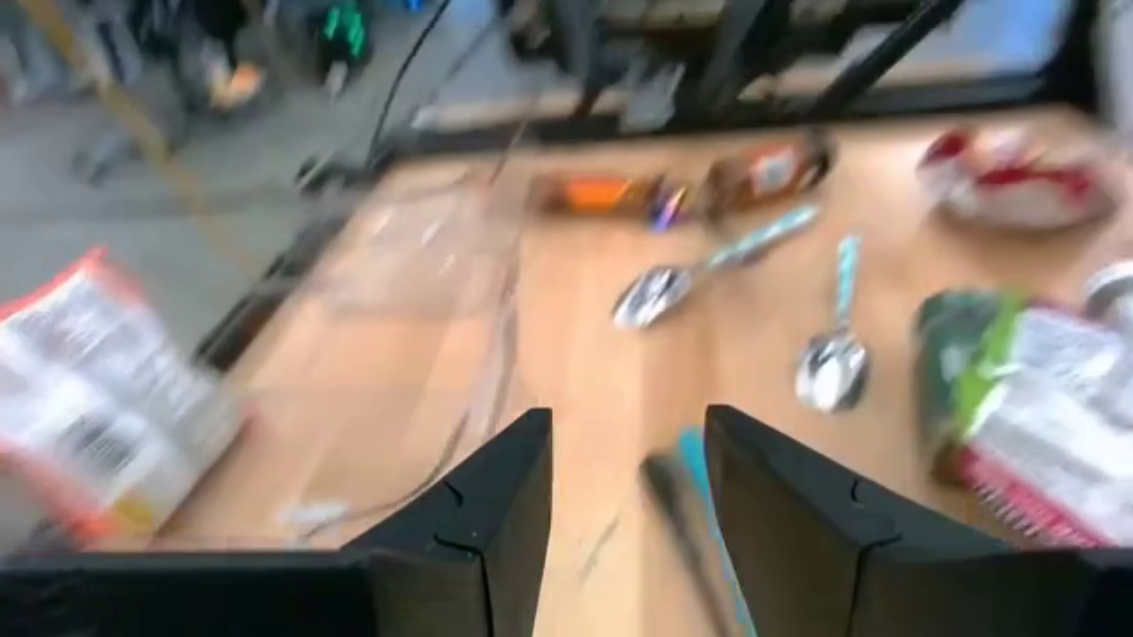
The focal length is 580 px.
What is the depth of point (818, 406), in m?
0.318
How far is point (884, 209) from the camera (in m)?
0.465
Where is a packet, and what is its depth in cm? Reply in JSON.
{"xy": [98, 416], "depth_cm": 27.1}
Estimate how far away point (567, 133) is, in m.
0.642
